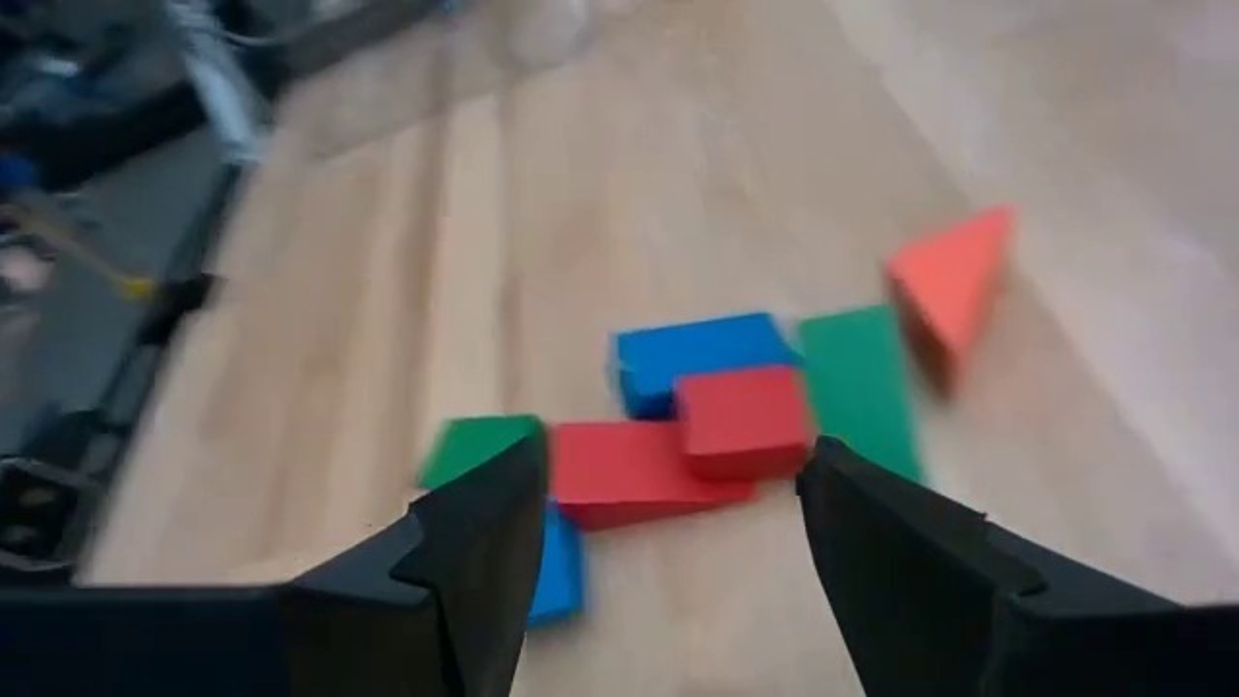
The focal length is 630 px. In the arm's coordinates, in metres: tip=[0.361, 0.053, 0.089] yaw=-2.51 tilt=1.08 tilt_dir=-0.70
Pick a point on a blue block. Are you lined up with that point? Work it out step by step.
Blue block: pixel (562, 574)
Going straight down, the gripper lands at: (795, 608)
Gap right in the image: about -0.063 m
Gap up in the image: about 0.010 m
Image right, in the arm's axes = (cos(yaw), sin(yaw)) = (cos(-2.51), sin(-2.51)) = (-0.807, -0.590)
Image up, in the arm's axes = (-sin(yaw), cos(yaw)) = (0.590, -0.807)
Move = gap right * image right + gap up * image up = -0.063 * (-0.807, -0.590) + 0.010 * (0.590, -0.807) = (0.057, 0.029) m
New position = tip + move = (0.361, 0.053) + (0.057, 0.029) = (0.418, 0.082) m
Distance to move = sqrt(0.057^2 + 0.029^2) = 0.064 m
Lined up (within 0.02 m)? 0.064 >= 0.02, so no
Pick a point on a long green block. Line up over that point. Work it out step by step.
Long green block: pixel (848, 339)
Going straight down, the gripper lands at: (795, 608)
Gap right in the image: about 0.032 m
Gap up in the image: about 0.068 m
Image right, in the arm's axes = (cos(yaw), sin(yaw)) = (cos(-2.51), sin(-2.51)) = (-0.807, -0.590)
Image up, in the arm's axes = (-sin(yaw), cos(yaw)) = (0.590, -0.807)
Move = gap right * image right + gap up * image up = 0.032 * (-0.807, -0.590) + 0.068 * (0.590, -0.807) = (0.014, -0.074) m
New position = tip + move = (0.361, 0.053) + (0.014, -0.074) = (0.375, -0.021) m
Distance to move = sqrt(0.014^2 + (-0.074)^2) = 0.075 m
Lined up to begin with (within 0.02 m)? 0.075 >= 0.02, so no
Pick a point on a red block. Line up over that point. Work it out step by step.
Red block: pixel (622, 481)
Going straight down, the gripper lands at: (795, 608)
Gap right in the image: about -0.044 m
Gap up in the image: about 0.037 m
Image right, in the arm's axes = (cos(yaw), sin(yaw)) = (cos(-2.51), sin(-2.51)) = (-0.807, -0.590)
Image up, in the arm's axes = (-sin(yaw), cos(yaw)) = (0.590, -0.807)
Move = gap right * image right + gap up * image up = -0.044 * (-0.807, -0.590) + 0.037 * (0.590, -0.807) = (0.057, -0.004) m
New position = tip + move = (0.361, 0.053) + (0.057, -0.004) = (0.418, 0.049) m
Distance to move = sqrt(0.057^2 + (-0.004)^2) = 0.057 m
Lined up to begin with (within 0.02 m)? 0.057 >= 0.02, so no
